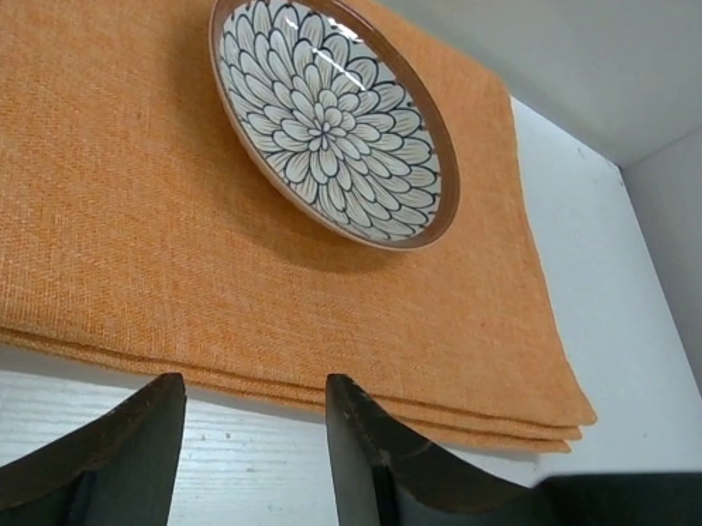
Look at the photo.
**Question:** What's the sideways correction so the jaws line up with the cloth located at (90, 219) (inches)?
**Answer:** left by 3.2

**Question:** Distance from the end of the fingers to the patterned round plate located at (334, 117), please. In inches, please. Just the number.
**Answer:** 11.5

**Question:** Determine if the end effector, advanced 10 inches along its pointing direction, would still be short of the cloth. True or false?
**Answer:** false

